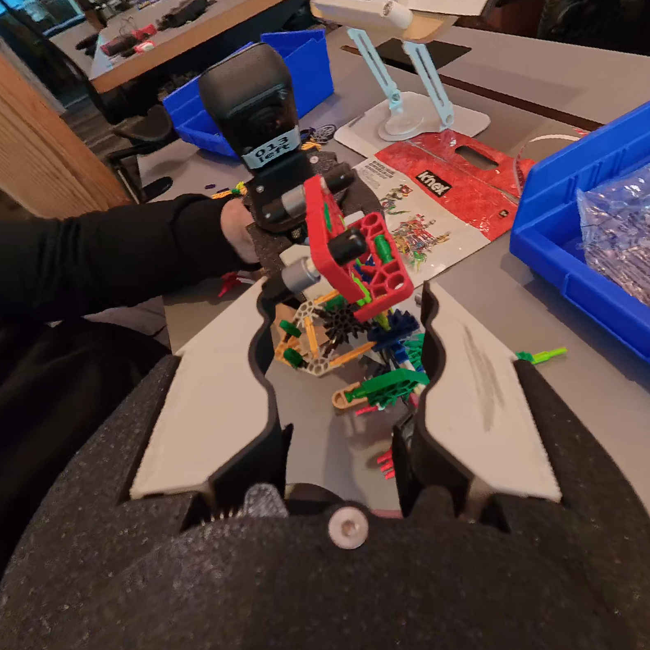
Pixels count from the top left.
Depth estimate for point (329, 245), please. About 11.2 cm.
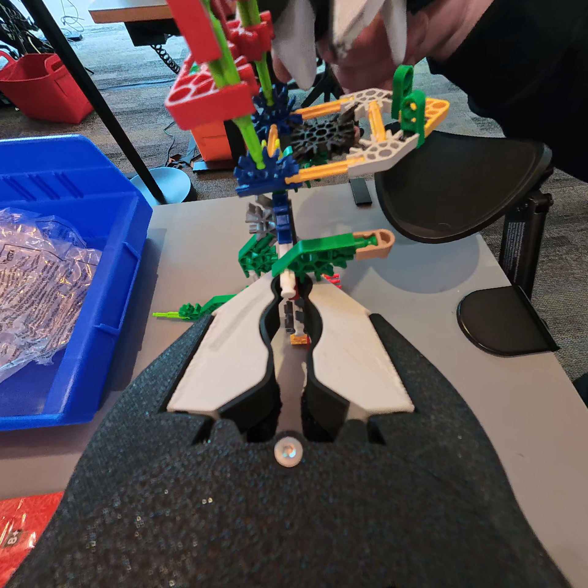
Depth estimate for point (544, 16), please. About 16.5 cm.
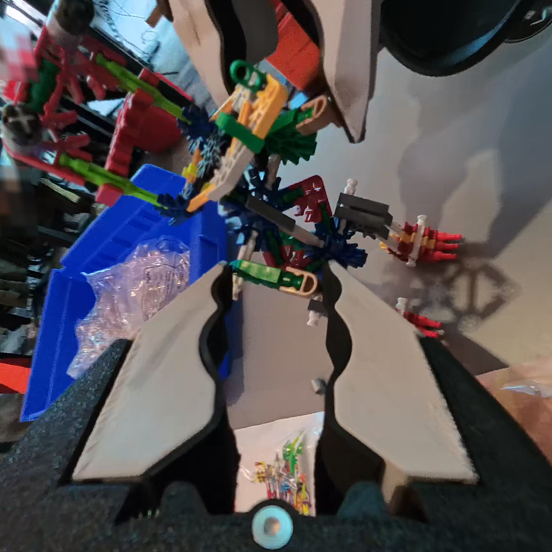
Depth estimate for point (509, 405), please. About 16.5 cm.
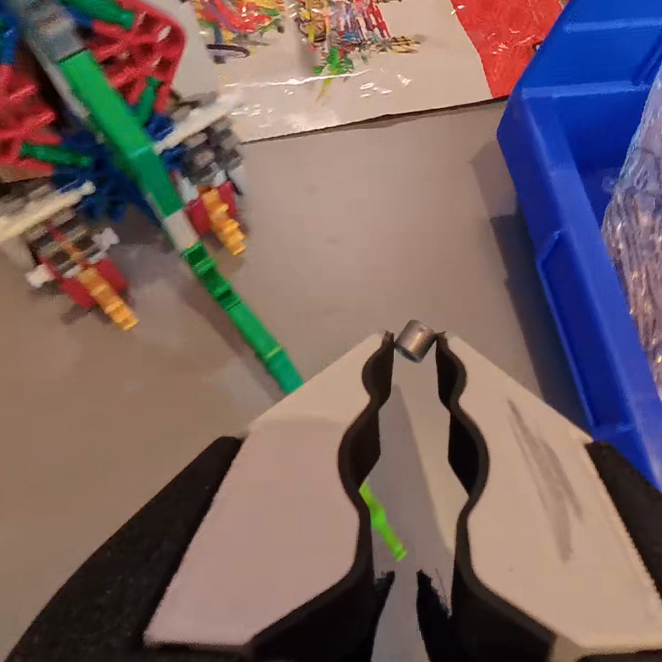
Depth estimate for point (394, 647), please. About 18.4 cm.
